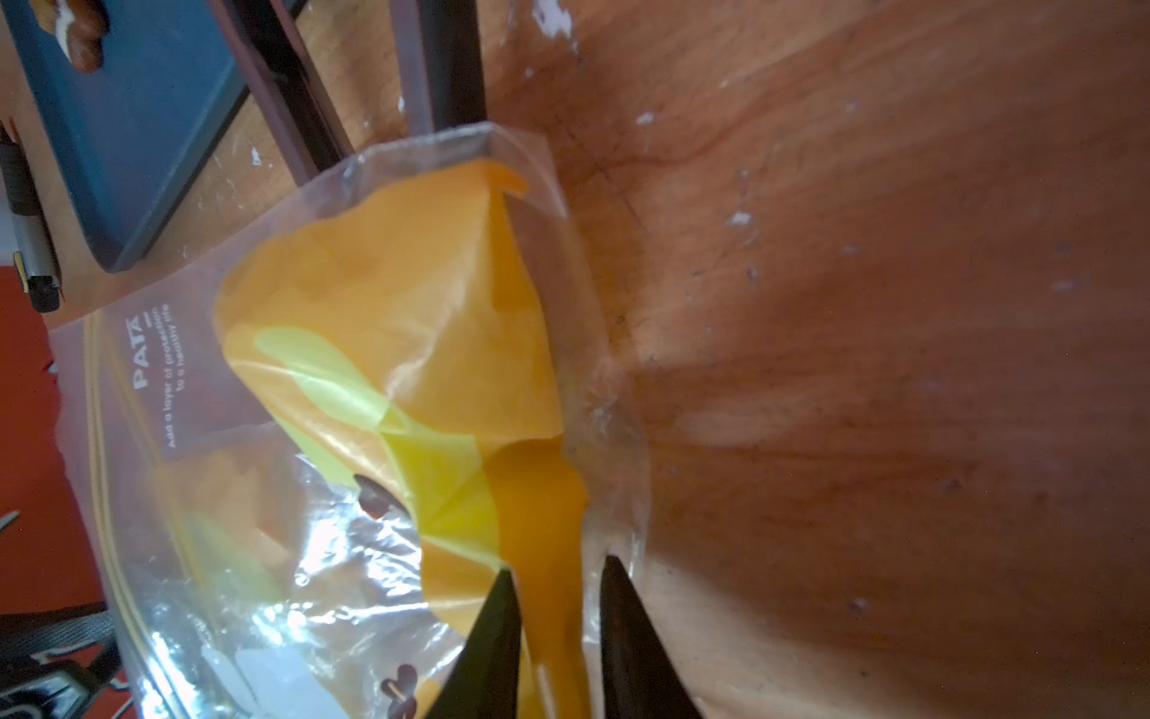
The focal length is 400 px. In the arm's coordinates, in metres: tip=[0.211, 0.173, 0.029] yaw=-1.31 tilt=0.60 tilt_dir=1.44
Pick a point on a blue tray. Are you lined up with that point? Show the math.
Blue tray: at (138, 121)
Spot straight below the gripper: (601, 534)
Gap right in the image ≈ -0.261 m
Gap up in the image ≈ 0.127 m
Image right, in the arm's axes = (cos(yaw), sin(yaw)) = (cos(-1.31), sin(-1.31)) = (0.258, -0.966)
Image up, in the arm's axes = (-sin(yaw), cos(yaw)) = (0.966, 0.258)
Move = gap right × image right + gap up × image up = -0.261 × (0.258, -0.966) + 0.127 × (0.966, 0.258) = (0.055, 0.285) m
Target = tip + move = (0.211, 0.173) + (0.055, 0.285) = (0.266, 0.458) m
Length of the move = √(0.055² + 0.285²) = 0.290 m
Lined up (within 0.02 m)? 0.290 ≥ 0.02, so no
